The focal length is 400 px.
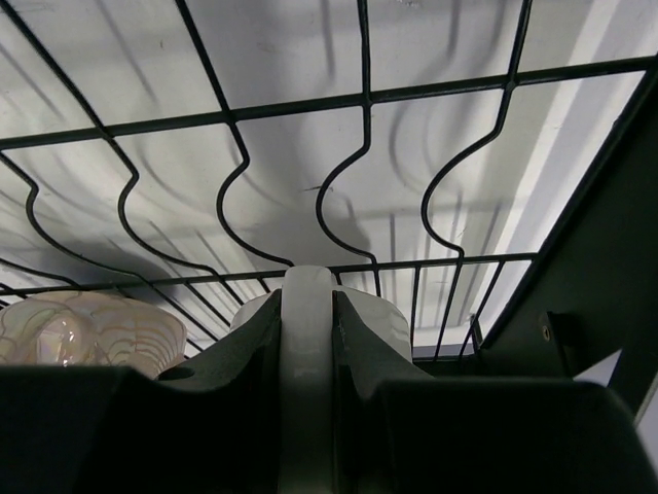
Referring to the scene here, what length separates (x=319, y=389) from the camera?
0.332 ft

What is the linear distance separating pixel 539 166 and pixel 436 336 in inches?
6.92

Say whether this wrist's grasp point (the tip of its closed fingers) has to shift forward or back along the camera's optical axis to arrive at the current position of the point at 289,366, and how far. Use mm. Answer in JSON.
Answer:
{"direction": "back", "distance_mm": 46}

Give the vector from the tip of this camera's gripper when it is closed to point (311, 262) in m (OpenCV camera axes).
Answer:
(-0.003, -0.010, 0.072)

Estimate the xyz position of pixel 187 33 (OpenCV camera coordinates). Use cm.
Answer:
(-3.9, -6.0, 11.1)

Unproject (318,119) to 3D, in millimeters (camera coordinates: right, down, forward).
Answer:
(-3, -45, 138)

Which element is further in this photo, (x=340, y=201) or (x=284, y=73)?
(x=340, y=201)

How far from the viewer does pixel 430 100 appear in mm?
131

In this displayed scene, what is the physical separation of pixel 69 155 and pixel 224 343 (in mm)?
111

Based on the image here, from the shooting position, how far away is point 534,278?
174 millimetres

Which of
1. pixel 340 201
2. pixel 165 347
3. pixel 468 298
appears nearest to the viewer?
pixel 340 201

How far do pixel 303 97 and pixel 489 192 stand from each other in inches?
3.59

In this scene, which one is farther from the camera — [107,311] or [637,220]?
[107,311]

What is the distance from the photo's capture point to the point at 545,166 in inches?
6.19

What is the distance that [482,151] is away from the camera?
151 mm

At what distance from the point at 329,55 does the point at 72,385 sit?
111 millimetres

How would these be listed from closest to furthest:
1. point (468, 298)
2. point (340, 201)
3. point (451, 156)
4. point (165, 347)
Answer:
1. point (451, 156)
2. point (340, 201)
3. point (165, 347)
4. point (468, 298)

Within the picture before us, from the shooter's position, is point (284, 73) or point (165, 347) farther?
point (165, 347)

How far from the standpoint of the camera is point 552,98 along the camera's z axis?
0.130 m

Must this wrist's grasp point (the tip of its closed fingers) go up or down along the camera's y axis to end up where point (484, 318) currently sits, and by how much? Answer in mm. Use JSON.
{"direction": "down", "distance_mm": 28}

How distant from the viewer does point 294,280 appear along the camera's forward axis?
12.4 cm

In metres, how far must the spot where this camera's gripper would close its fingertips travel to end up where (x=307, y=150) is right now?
0.055

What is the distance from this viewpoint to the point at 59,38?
0.369ft

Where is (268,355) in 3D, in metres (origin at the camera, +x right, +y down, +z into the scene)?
(-0.012, 0.023, 0.086)

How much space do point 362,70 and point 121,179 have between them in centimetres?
10.8

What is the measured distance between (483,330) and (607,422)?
0.262m

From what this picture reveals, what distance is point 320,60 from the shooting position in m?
0.118
